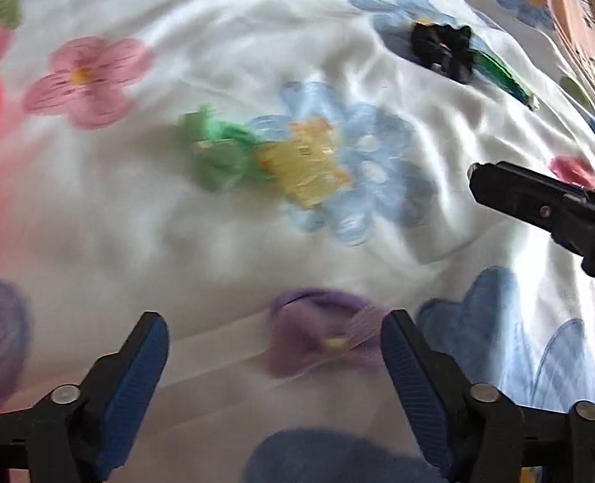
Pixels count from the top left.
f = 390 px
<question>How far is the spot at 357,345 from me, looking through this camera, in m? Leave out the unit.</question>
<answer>0.140</answer>
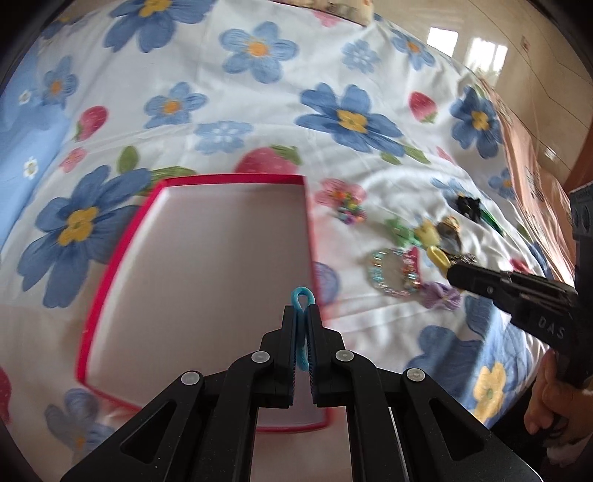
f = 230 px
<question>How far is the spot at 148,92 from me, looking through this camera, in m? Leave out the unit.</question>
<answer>0.334</answer>
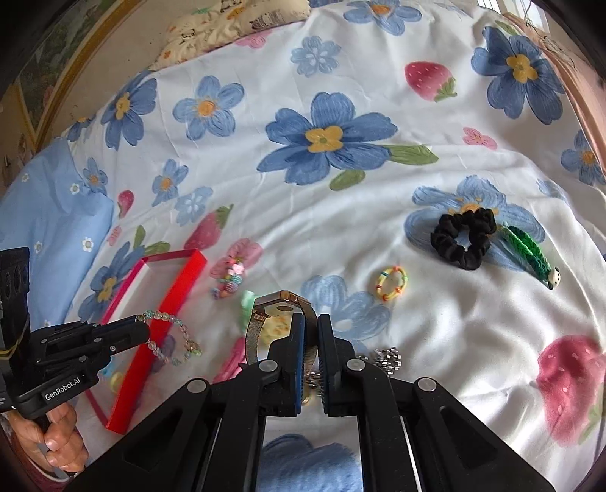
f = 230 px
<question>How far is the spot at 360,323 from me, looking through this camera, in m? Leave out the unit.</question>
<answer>0.186</answer>
